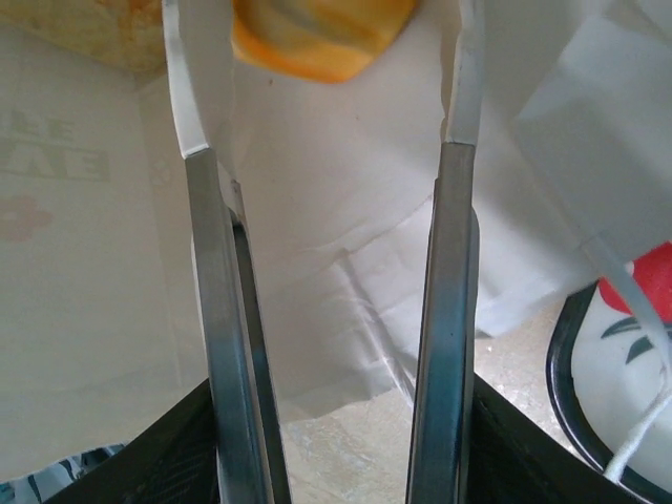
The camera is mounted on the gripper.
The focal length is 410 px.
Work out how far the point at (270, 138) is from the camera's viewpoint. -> Around 21.9 cm
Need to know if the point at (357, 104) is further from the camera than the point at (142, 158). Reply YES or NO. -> NO
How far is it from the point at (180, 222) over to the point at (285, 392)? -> Around 12.5 cm
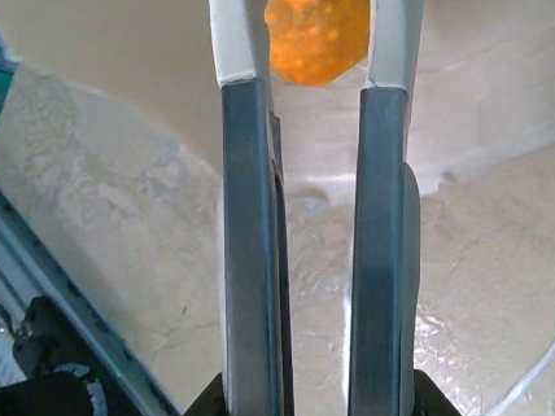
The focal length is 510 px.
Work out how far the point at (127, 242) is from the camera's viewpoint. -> Around 39.0 cm
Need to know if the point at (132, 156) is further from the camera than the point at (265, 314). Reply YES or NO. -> YES
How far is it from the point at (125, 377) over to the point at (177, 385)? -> Around 5.1 cm
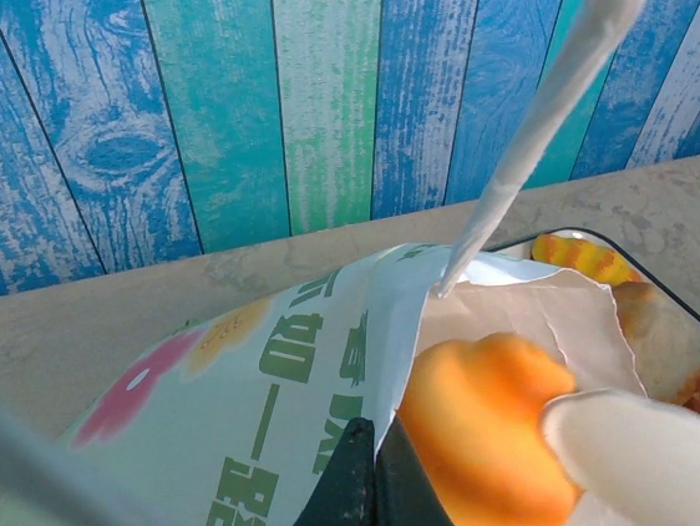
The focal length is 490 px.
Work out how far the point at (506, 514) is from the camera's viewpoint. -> Around 11.0 cm
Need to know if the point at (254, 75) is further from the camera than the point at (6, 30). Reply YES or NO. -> YES
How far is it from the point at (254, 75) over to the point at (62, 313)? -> Around 27.1 cm
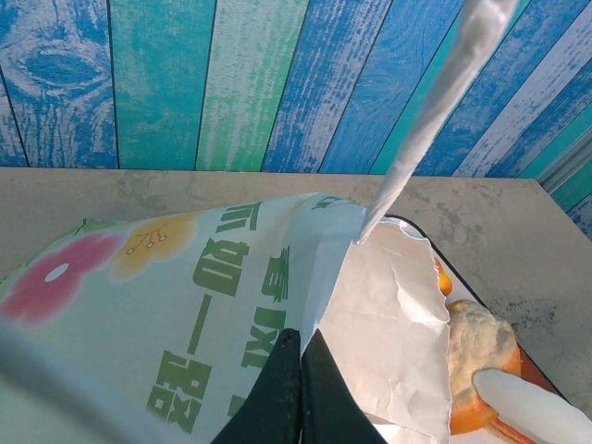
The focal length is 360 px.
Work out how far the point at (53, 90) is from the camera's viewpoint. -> Around 36.7 cm
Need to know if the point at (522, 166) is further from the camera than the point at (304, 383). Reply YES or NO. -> YES
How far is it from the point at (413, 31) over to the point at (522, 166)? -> Around 45.4 cm
